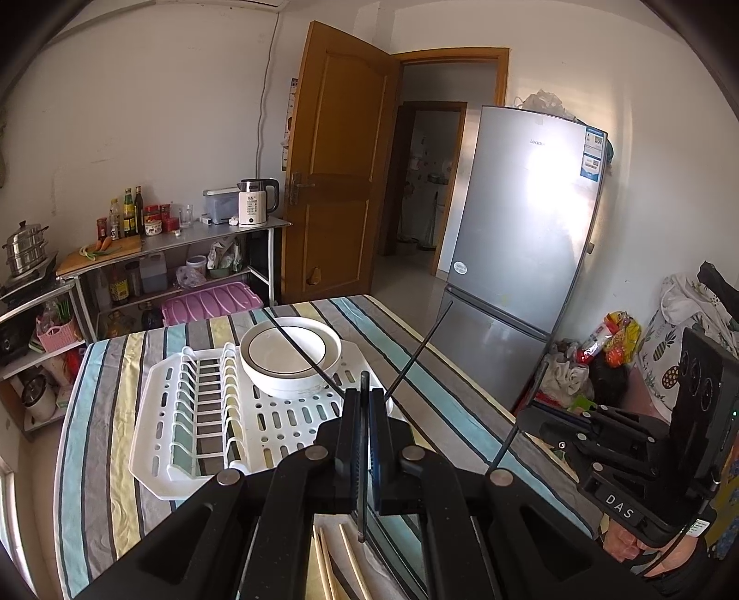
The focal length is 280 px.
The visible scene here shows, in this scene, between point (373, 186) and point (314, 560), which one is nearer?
point (314, 560)

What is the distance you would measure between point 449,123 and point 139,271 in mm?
3267

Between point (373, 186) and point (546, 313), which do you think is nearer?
point (546, 313)

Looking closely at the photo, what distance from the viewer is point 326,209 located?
161.8 centimetres

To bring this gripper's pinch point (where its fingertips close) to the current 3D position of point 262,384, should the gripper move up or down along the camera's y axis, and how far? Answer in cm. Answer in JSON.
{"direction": "down", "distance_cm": 5.0}

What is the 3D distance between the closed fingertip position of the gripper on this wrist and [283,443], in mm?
271

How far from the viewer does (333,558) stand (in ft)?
0.735

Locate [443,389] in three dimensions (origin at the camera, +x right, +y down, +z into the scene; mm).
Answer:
(139, 119, 489)

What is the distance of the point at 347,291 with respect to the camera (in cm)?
212.0

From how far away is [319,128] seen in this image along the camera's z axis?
128.6cm

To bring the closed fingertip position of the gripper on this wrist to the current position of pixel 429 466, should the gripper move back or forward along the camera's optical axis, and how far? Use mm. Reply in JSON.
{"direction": "back", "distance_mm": 58}

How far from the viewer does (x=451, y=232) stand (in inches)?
113.29

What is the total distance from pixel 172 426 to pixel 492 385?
113.6 centimetres

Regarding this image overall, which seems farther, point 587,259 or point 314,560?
point 587,259

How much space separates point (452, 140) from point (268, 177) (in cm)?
238.2

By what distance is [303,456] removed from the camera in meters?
0.076

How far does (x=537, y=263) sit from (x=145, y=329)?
1934 mm

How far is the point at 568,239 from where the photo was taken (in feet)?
2.404

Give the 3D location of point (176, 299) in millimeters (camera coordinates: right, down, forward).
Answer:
(-1068, -135, 1341)

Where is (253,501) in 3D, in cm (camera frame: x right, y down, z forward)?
(-3.1, 4.9, 6.3)

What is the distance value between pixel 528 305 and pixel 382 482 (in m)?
1.024

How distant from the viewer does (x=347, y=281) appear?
206.8 centimetres

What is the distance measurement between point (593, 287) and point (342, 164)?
157.7 centimetres

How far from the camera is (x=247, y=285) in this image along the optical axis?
65.78 inches

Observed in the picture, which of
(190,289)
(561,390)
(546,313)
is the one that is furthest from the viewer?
(190,289)

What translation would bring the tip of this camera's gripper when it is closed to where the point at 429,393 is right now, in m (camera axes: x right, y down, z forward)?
(0.111, 0.088, 0.349)

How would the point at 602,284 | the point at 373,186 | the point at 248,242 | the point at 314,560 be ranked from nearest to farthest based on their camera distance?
the point at 314,560 → the point at 602,284 → the point at 248,242 → the point at 373,186
